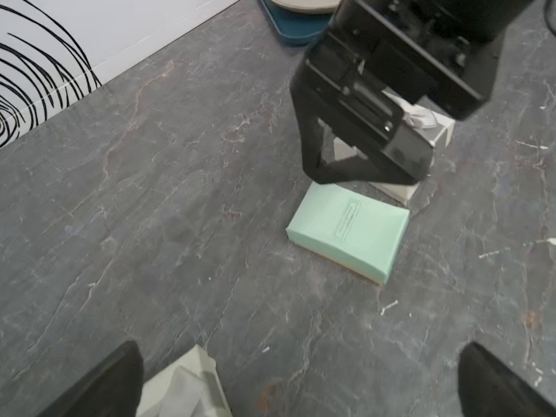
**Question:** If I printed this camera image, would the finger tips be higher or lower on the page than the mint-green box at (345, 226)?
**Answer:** lower

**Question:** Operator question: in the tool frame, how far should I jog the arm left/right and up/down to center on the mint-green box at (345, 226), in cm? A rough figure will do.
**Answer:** right: 3 centimetres, down: 6 centimetres

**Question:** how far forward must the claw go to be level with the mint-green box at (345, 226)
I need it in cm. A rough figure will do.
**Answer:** 14 centimetres

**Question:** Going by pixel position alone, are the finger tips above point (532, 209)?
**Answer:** no

